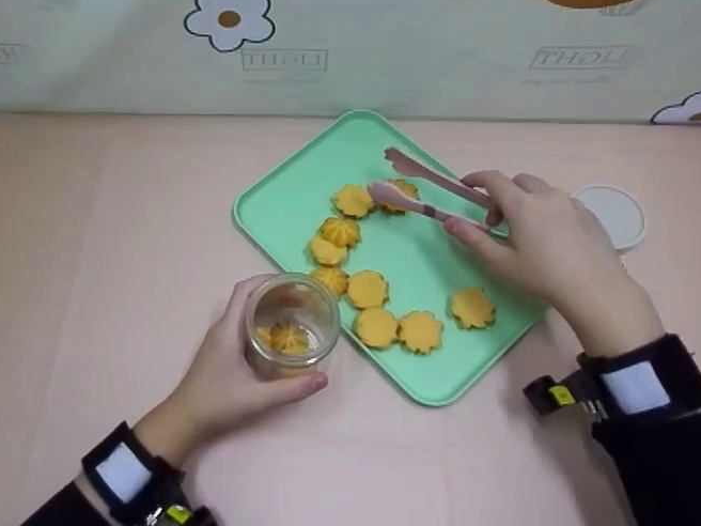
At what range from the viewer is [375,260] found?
0.61 m

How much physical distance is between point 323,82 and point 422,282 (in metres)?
0.24

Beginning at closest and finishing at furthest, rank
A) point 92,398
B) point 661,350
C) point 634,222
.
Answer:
point 661,350, point 92,398, point 634,222

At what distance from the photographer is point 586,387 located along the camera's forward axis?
486 millimetres

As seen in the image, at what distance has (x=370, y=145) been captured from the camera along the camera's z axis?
0.67 m

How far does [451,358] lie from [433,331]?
3.0cm

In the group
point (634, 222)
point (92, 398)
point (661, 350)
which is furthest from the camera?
point (634, 222)

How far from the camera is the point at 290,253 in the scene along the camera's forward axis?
606 mm

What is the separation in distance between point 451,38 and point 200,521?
1.669 feet

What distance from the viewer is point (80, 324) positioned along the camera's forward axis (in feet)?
1.78

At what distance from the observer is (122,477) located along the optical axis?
42.8 cm

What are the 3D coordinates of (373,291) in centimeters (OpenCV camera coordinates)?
(2.2, 2.8, 58.0)

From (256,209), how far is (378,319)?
0.18 metres

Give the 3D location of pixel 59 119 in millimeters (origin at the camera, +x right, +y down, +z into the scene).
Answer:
(-368, -184, 653)

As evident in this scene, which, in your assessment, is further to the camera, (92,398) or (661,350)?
(92,398)

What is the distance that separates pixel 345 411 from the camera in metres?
0.54

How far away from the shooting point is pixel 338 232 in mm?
599

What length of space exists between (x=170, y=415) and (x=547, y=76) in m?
0.51

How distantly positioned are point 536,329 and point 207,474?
0.35 m

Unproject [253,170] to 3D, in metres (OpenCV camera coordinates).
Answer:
(-0.112, -0.107, 0.641)

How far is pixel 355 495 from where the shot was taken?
0.51 metres
